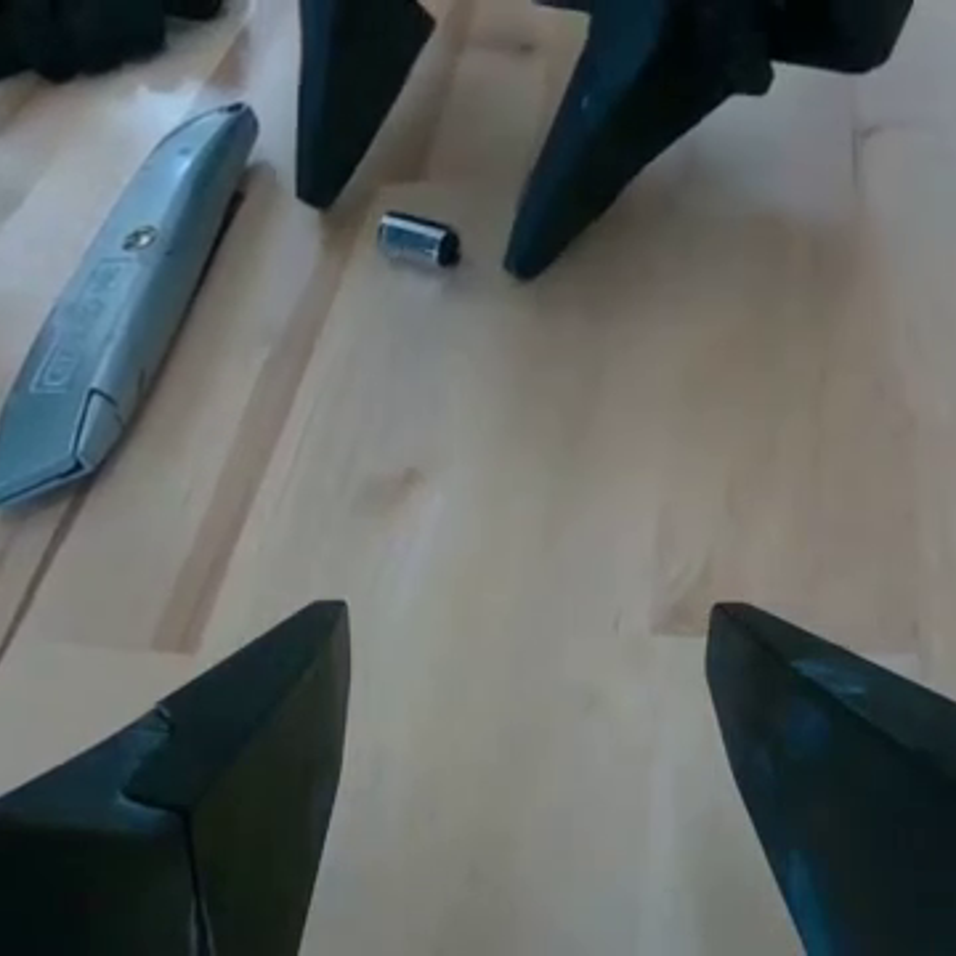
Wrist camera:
Q1. How much jaw opening does the grey utility knife at (x=102, y=346) require? Reply in plain English.
A1. I'd estimate 3.1 centimetres.

Q2. Compute the depth of the grey utility knife at (x=102, y=346) in camera coordinates. Reply in plain English.
A2. Roughly 21.0 centimetres from the viewpoint.

